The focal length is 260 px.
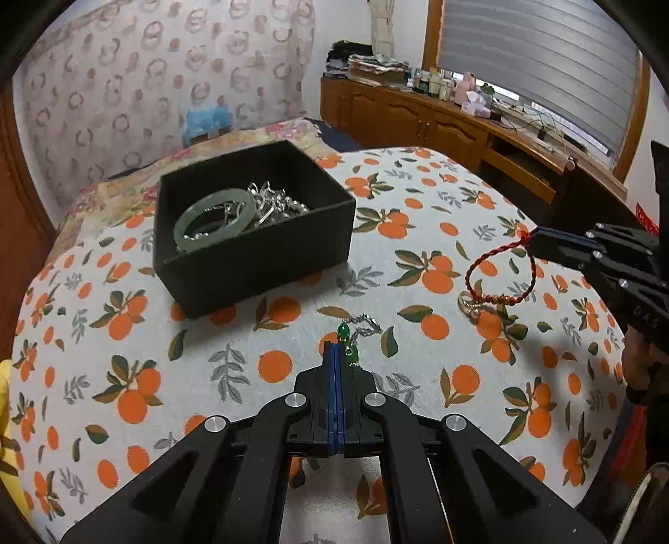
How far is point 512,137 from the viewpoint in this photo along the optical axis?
826 millimetres

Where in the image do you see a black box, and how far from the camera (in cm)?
(259, 268), 15.6 cm

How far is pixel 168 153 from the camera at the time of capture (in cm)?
145.5

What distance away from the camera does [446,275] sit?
198mm

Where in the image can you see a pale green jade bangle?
[213,218]

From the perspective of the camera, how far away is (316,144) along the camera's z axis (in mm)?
1068

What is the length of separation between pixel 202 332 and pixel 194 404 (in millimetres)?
49

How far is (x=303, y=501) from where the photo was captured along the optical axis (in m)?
0.097

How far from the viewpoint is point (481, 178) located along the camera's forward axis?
1109mm

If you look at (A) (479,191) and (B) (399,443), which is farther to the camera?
(A) (479,191)

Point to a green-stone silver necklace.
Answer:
(355, 335)

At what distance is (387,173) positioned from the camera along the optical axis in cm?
30.1

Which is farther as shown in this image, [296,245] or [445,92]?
[445,92]

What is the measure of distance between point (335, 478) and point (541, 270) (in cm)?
27.9

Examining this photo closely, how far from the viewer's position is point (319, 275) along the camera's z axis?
18.9 cm

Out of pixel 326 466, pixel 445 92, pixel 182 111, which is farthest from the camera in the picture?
pixel 182 111

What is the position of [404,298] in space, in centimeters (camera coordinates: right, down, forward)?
(5.1, 1.0, 18.1)

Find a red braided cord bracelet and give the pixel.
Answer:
[497, 272]

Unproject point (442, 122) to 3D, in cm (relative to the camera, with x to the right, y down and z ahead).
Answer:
(57.7, -86.4, 108.0)

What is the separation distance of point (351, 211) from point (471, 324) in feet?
0.389

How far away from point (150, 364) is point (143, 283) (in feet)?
0.253
